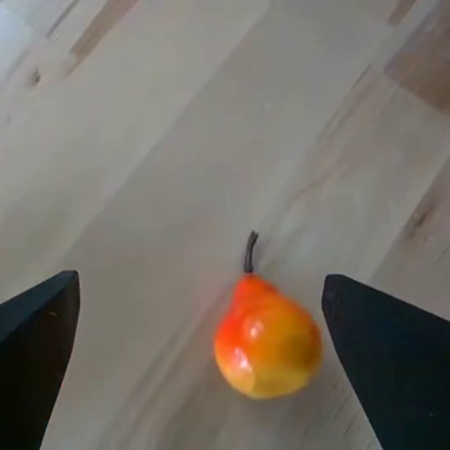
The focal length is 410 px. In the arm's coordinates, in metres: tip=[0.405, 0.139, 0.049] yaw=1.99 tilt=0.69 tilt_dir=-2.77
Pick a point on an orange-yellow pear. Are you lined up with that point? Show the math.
Orange-yellow pear: pixel (266, 340)
Going straight down, the gripper lands at: (194, 312)
Error right in the picture ≈ 0.017 m
Error up in the picture ≈ -0.011 m
Picture right, in the arm's axes = (cos(yaw), sin(yaw)) = (cos(1.99), sin(1.99)) = (-0.407, 0.913)
Picture up, in the arm's axes = (-sin(yaw), cos(yaw)) = (-0.913, -0.407)
Move = error right · picture right + error up · picture up = 0.017 · (-0.407, 0.913) + (-0.011) · (-0.913, -0.407) = (0.003, 0.020) m
New position = tip + move = (0.405, 0.139) + (0.003, 0.020) = (0.408, 0.159) m
Distance to move = √(0.003² + 0.020²) = 0.02022 m
Lined up (within 0.02 m)? 0.02022 ≥ 0.02, so no
